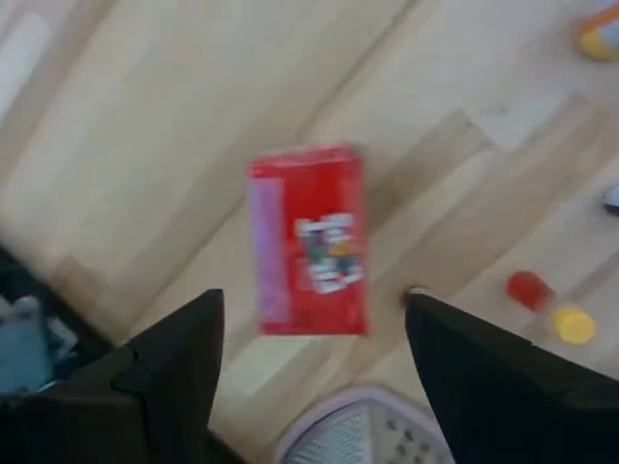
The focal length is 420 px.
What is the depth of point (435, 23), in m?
0.232
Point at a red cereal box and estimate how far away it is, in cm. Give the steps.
Position in the image: (306, 239)
Opposite edges: (254, 242), (364, 239)
Span in pixels = √((364 - 254)² + (242 - 239)²) = 110 px
Actual span ≈ 3.8 cm
Depth = focal length · actual span / span in pixels = 420 · 3.8 / 110 = 14.5 cm
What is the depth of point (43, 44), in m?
0.270
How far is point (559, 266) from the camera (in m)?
0.249
